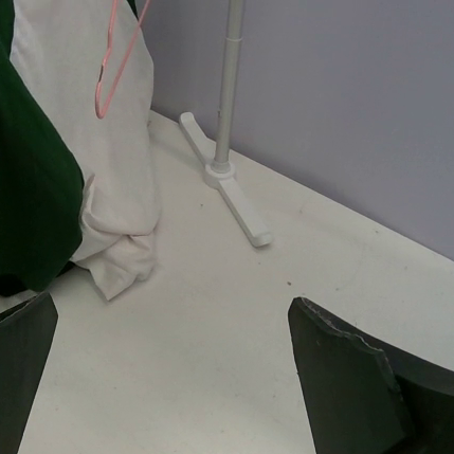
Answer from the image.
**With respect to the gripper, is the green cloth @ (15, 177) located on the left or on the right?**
For the green cloth @ (15, 177), it's left.

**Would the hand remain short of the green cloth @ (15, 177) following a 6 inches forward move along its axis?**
yep

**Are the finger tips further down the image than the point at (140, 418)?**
Nope.

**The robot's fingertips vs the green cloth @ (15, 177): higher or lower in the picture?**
The robot's fingertips are lower in the picture.

